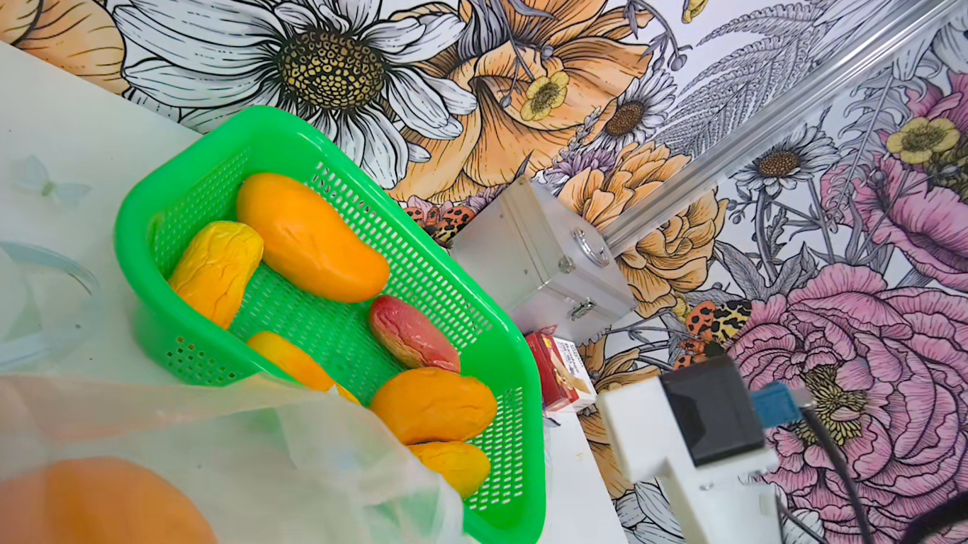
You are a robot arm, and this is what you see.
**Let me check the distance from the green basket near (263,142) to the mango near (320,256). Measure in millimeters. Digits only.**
100

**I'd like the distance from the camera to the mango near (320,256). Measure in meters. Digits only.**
0.429

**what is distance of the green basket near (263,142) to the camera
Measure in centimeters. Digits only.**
40.6

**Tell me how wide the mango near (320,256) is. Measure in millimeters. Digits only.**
75

